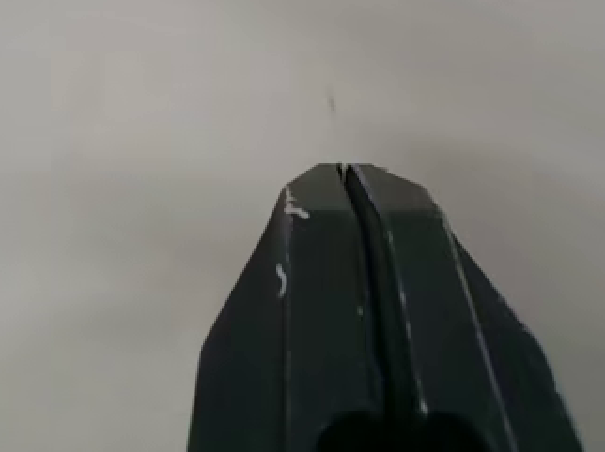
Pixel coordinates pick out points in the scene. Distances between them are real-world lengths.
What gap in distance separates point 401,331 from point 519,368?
0.033ft

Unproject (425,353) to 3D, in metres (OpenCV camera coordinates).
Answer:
(0.010, 0.010, 0.063)

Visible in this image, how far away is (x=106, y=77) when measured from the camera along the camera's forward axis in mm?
156

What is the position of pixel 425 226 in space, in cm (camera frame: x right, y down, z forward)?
(1.2, 0.0, 7.4)

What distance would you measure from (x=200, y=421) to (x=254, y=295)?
12 mm

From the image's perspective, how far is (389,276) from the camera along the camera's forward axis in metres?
0.069

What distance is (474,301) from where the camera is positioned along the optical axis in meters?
0.068

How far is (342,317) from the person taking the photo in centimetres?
6.6

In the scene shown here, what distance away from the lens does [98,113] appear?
0.498 feet

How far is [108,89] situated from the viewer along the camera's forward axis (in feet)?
0.509

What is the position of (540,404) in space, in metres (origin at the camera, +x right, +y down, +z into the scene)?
(0.019, 0.014, 0.062)

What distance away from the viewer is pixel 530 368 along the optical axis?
2.52 inches

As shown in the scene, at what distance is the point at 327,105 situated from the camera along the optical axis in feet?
0.519

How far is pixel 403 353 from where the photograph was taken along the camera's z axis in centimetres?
6.3
